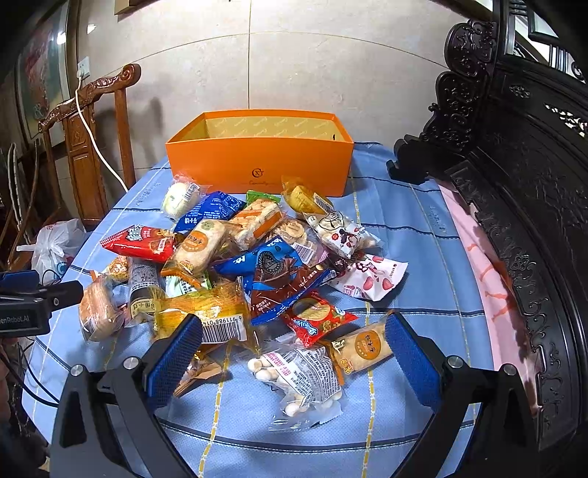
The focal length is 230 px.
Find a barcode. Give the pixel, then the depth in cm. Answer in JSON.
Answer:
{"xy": [223, 331], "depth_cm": 18.2}

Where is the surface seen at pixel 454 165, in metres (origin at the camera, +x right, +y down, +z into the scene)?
(0.403, -0.216, 0.444)

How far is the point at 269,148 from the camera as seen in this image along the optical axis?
1.136ft

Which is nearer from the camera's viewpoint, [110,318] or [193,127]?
[110,318]

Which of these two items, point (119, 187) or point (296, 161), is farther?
point (119, 187)

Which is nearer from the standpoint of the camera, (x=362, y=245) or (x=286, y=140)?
(x=362, y=245)

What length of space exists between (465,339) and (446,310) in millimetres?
54

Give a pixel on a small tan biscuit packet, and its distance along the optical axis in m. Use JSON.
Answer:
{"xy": [362, 348], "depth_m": 0.209}

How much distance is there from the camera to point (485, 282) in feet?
0.998

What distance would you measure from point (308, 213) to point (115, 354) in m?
0.328

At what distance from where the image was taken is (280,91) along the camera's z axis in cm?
46.2

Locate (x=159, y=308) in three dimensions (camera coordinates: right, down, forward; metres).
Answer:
(-0.130, 0.055, 0.183)

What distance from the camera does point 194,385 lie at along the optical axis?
0.634ft

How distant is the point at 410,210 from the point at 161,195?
52.0 cm

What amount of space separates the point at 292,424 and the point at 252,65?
2.198ft

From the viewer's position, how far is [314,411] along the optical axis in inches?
6.53

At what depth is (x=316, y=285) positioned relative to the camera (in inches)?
9.28

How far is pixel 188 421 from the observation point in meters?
0.165

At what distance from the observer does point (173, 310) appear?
0.183 meters

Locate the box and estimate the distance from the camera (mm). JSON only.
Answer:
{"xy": [257, 162], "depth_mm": 365}
